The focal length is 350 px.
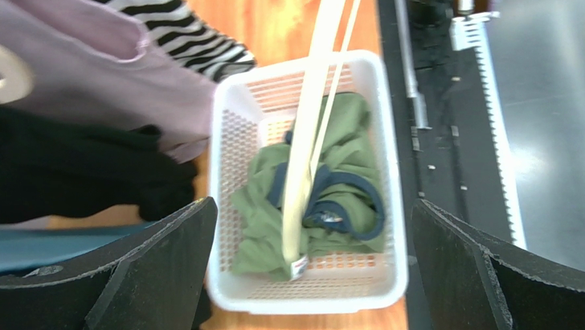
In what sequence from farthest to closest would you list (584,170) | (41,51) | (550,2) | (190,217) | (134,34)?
1. (550,2)
2. (584,170)
3. (134,34)
4. (41,51)
5. (190,217)

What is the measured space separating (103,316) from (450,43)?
1.999 ft

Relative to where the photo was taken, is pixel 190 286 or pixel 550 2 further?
pixel 550 2

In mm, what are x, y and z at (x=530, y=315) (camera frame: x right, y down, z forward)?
(47, 29, 64)

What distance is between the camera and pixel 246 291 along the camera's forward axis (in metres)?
0.490

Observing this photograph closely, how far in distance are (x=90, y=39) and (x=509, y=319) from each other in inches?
16.37

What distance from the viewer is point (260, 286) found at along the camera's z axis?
51.2cm

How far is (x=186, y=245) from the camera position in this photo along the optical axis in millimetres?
118

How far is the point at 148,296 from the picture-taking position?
3.64 inches

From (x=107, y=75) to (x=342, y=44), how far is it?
1.197ft

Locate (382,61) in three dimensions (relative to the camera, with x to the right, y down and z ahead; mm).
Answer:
(158, -180, 594)

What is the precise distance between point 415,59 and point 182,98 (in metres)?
0.376

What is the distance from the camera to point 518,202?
46.5 centimetres

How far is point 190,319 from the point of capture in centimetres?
12.3

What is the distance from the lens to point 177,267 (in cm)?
11.0

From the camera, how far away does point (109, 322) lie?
7.6cm

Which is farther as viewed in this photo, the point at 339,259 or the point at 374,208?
the point at 339,259

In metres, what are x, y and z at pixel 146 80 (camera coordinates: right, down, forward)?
(-0.174, -0.102, 0.427)

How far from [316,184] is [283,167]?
4.9 cm

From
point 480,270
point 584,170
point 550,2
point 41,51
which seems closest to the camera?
point 480,270

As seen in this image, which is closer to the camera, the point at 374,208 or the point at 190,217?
the point at 190,217

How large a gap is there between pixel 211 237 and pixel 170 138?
44.4 cm

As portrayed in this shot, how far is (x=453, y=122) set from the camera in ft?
1.713
